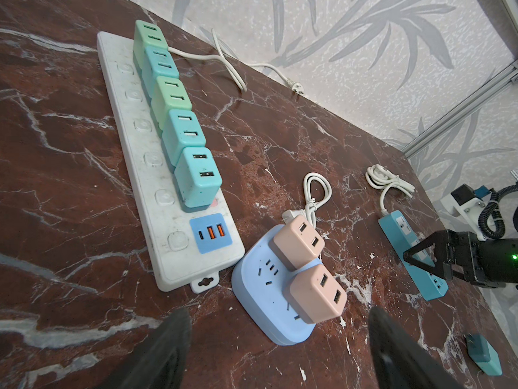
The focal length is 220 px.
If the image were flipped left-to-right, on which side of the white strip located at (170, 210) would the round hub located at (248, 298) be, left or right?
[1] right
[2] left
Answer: [2]
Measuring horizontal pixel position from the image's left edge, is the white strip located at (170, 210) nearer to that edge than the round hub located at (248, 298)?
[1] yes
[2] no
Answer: [1]
